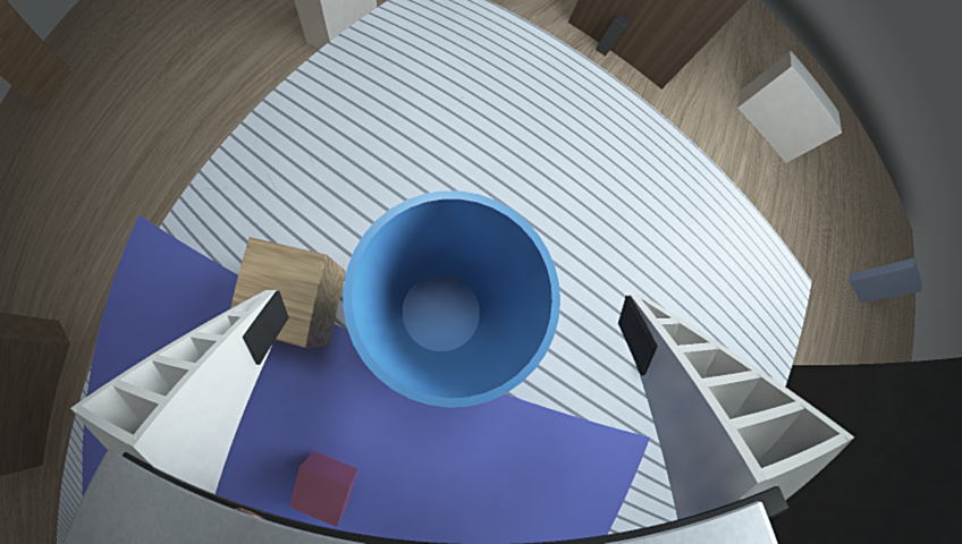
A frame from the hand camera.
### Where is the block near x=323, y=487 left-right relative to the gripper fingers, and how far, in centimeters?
left 7.1

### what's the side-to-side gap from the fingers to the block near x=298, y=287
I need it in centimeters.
left 7.4

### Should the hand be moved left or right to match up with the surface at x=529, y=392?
right

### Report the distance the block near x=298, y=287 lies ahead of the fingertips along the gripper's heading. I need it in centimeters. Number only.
4.2

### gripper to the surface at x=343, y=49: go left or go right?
left

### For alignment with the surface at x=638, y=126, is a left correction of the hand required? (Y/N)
N.

